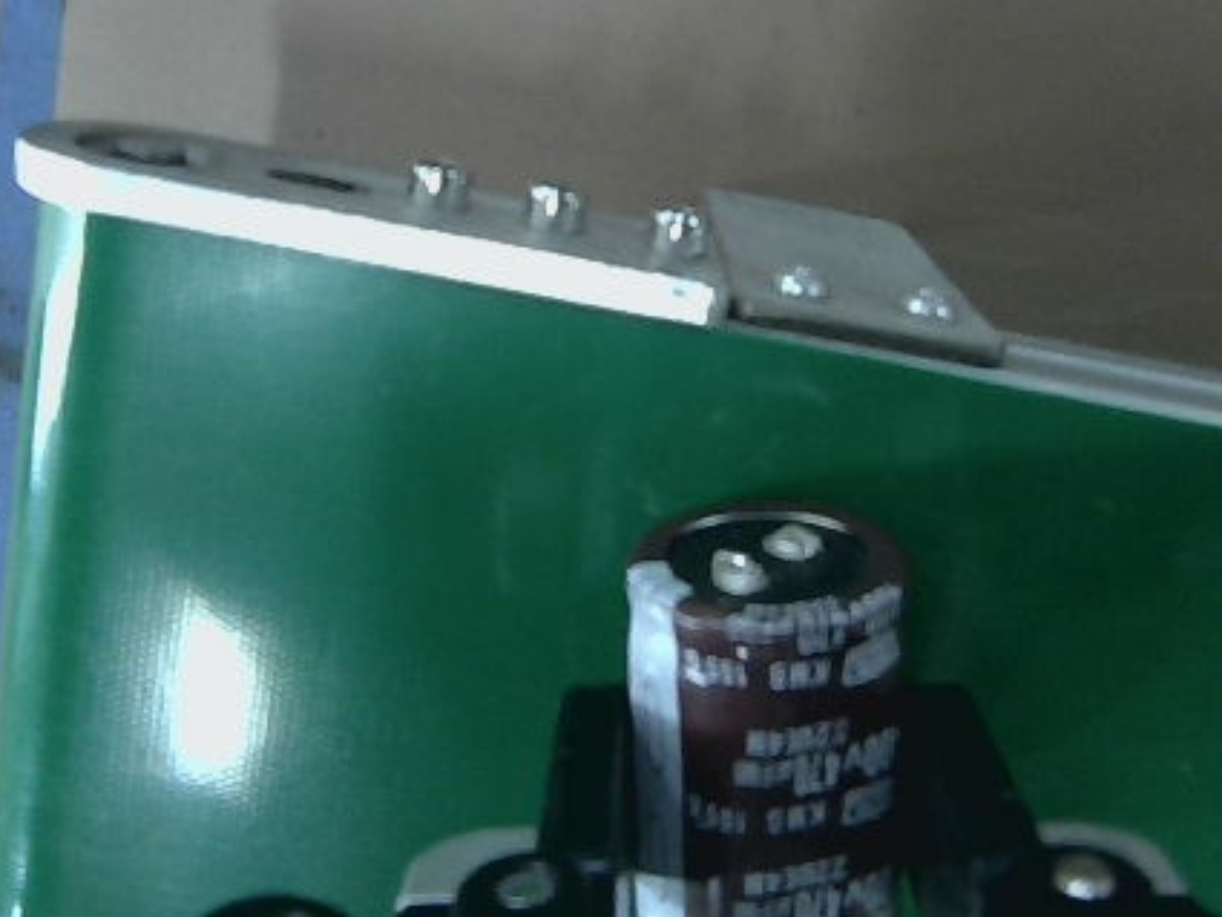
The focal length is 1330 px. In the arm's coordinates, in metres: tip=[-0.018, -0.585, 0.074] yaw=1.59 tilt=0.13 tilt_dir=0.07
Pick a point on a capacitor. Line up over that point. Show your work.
Capacitor: at (760, 659)
Going straight down, the gripper lands at: (760, 769)
Gap right in the picture ≈ -0.002 m
Gap up in the picture ≈ 0.027 m
Picture right, in the arm's axes = (cos(yaw), sin(yaw)) = (cos(1.59), sin(1.59)) = (-0.019, 1.000)
Picture up, in the arm's axes = (-sin(yaw), cos(yaw)) = (-1.000, -0.019)
Move = gap right × picture right + gap up × picture up = -0.002 × (-0.019, 1.000) + 0.027 × (-1.000, -0.019) = (-0.027, -0.003) m
Target = tip + move = (-0.018, -0.585) + (-0.027, -0.003) = (-0.045, -0.588) m
Distance to move = √((-0.027)² + (-0.003)²) = 0.027 m
Lined up already (within 0.02 m)? 0.027 ≥ 0.02, so no
